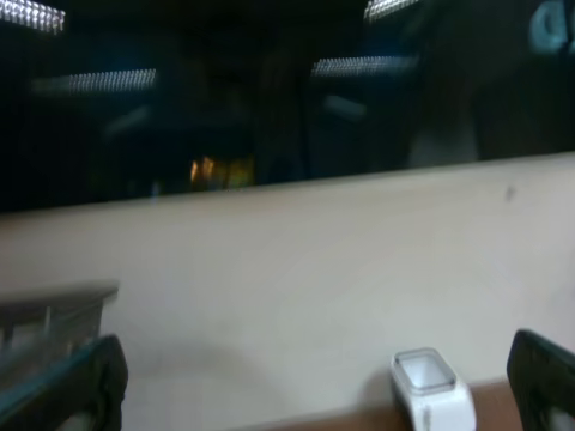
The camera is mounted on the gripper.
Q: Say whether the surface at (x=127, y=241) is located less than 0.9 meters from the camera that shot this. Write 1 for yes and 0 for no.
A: 1
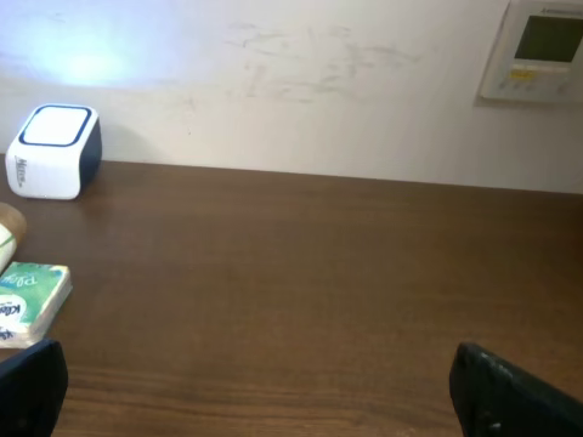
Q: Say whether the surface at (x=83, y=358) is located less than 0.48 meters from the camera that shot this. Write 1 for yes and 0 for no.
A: 1
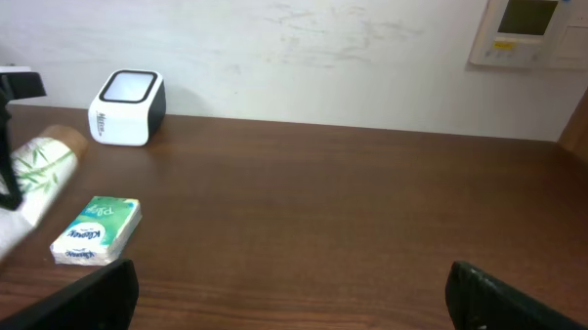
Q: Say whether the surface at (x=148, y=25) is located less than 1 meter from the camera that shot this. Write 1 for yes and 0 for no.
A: 1
